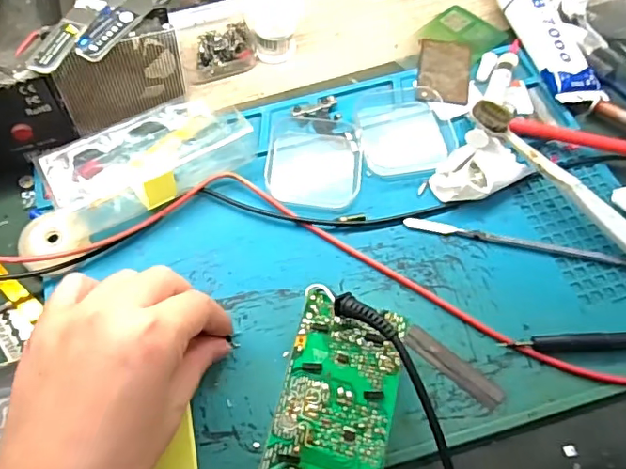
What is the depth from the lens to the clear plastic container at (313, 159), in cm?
36.2
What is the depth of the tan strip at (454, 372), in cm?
29.7
